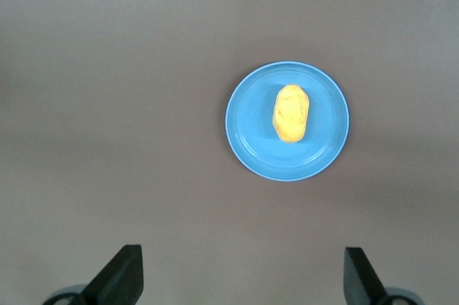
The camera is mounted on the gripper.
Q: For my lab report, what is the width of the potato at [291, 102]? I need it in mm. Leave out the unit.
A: 51
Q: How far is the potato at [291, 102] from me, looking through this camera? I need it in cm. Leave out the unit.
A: 50.9
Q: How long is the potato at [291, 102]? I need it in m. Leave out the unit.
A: 0.087
